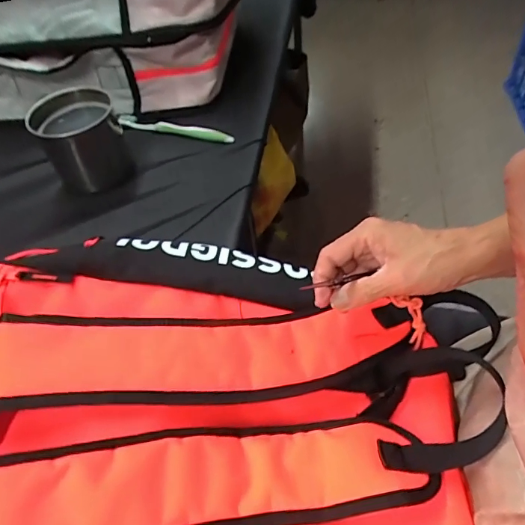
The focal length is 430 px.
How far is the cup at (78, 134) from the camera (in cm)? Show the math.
Edges: (60, 90), (101, 192)
Physical size ≈ 14.2 cm
Size in the image = sqrt((101 - 60)^2 + (192 - 90)^2) = 110 px
Depth = focal length * physical size / size in the image = 430 * 14.2 / 110 = 55.5 cm
